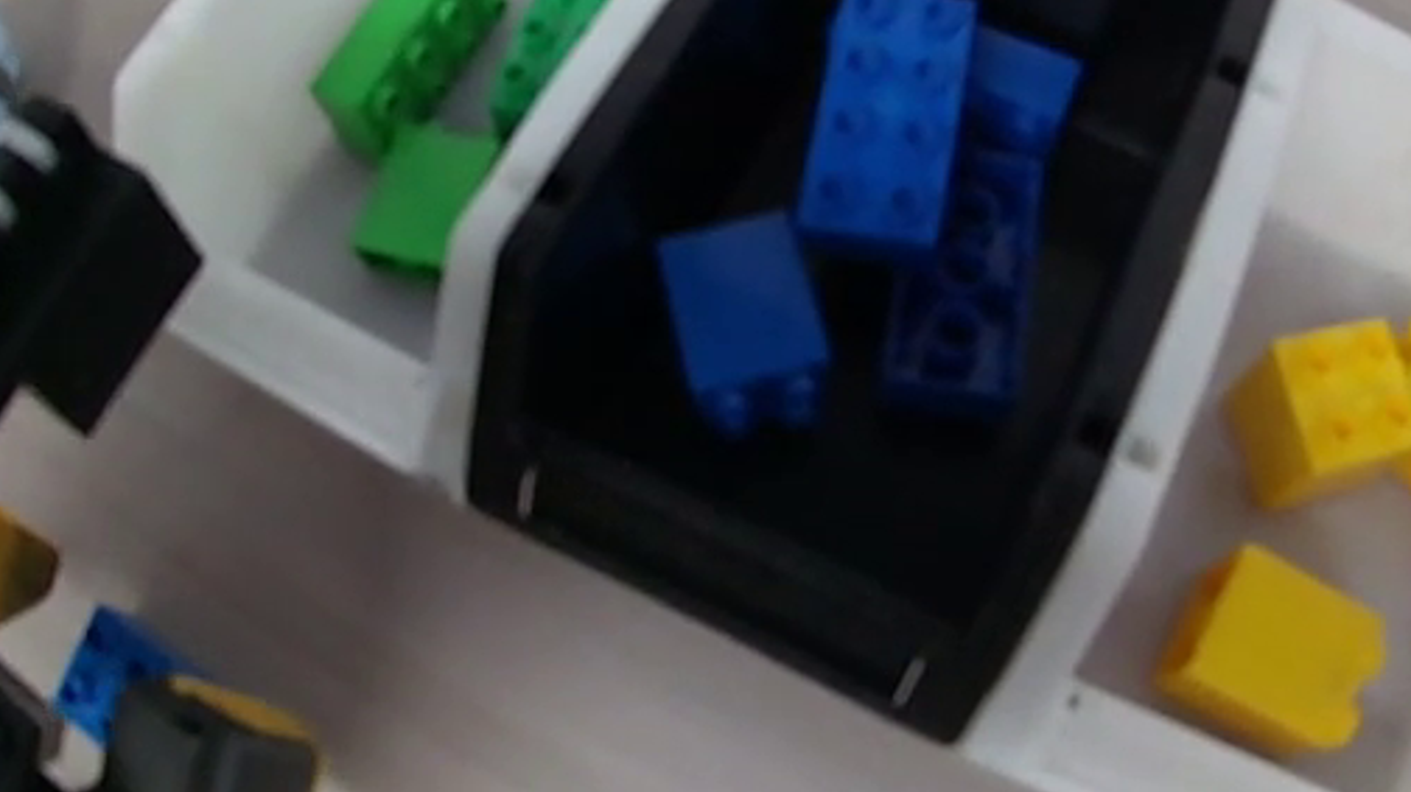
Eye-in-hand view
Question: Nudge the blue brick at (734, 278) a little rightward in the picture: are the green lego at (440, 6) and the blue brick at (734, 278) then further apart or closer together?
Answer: further apart

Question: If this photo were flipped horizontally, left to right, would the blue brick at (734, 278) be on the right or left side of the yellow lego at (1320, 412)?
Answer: right

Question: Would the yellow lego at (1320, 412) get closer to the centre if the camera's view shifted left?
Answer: no

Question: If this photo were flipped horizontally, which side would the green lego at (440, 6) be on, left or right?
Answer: right

